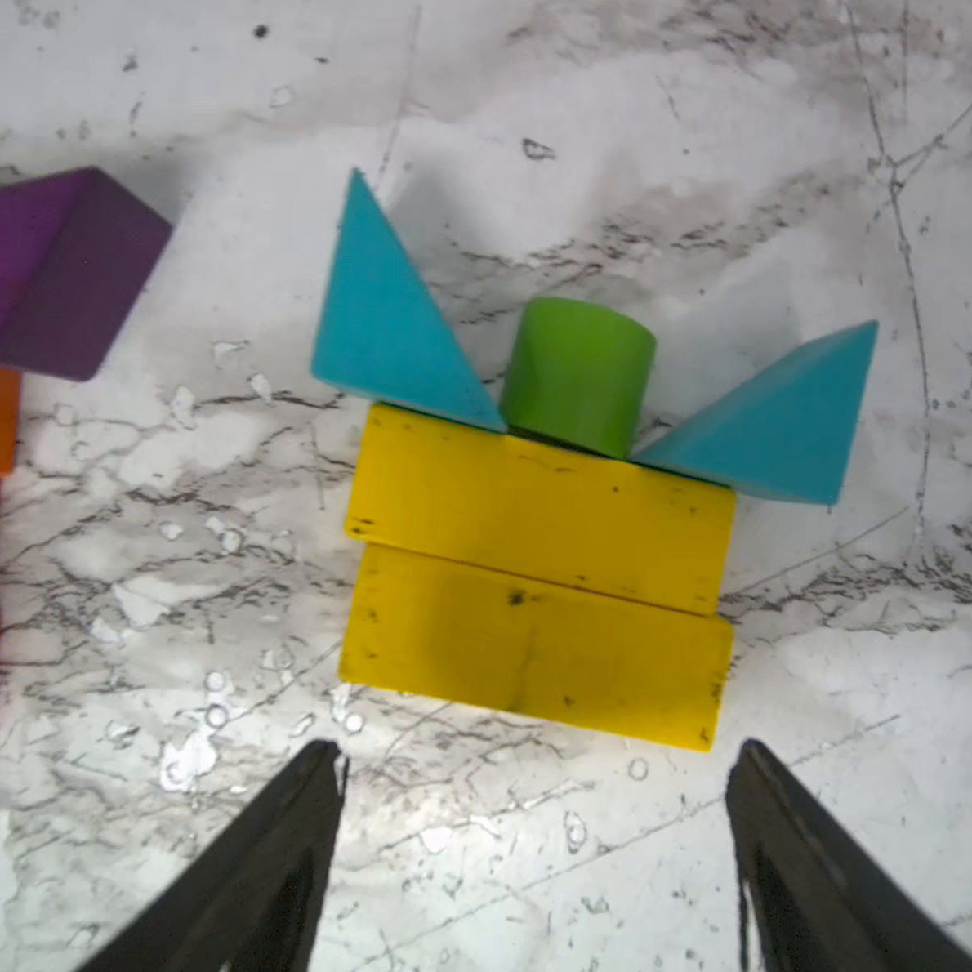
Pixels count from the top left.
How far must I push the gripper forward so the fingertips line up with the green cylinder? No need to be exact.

6 cm.

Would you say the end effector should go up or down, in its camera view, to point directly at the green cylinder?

Up.

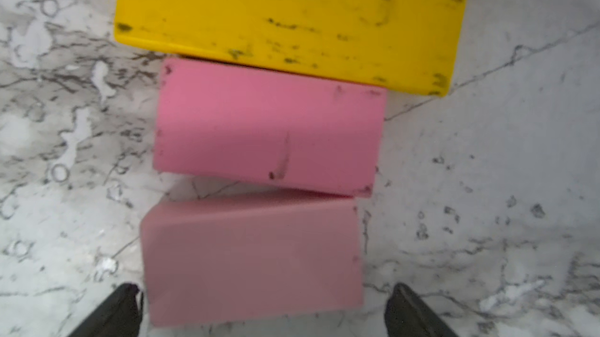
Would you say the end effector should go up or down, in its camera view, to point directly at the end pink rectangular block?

Up.

